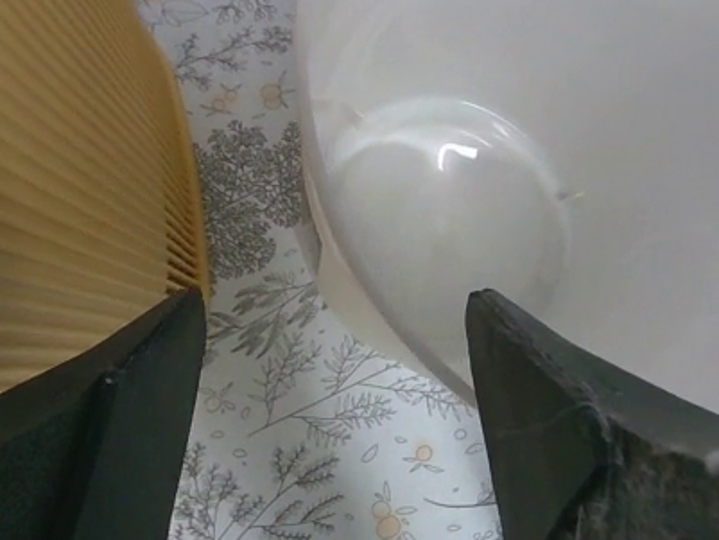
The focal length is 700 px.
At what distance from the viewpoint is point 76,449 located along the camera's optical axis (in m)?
0.079

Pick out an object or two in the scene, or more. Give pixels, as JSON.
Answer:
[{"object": "white round plastic bin", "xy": [619, 45]}]

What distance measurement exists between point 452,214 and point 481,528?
0.173 meters

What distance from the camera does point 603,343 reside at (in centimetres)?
30.6

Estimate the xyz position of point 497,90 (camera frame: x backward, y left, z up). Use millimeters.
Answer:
(-318, -63, 82)

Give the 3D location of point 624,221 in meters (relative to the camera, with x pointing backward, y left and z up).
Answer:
(-0.313, -0.117, 0.022)

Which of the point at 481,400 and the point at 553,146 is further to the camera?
the point at 553,146

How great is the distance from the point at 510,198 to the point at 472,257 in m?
0.036

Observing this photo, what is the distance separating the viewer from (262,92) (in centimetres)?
39.5

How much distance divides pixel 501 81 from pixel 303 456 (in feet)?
0.711

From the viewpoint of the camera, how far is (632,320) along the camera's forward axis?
0.973 feet

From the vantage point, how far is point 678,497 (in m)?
0.057

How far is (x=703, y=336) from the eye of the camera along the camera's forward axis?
0.849 ft

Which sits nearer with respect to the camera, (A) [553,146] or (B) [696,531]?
(B) [696,531]

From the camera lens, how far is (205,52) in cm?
39.3

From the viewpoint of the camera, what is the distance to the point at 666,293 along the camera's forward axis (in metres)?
0.285

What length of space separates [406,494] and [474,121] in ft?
0.657
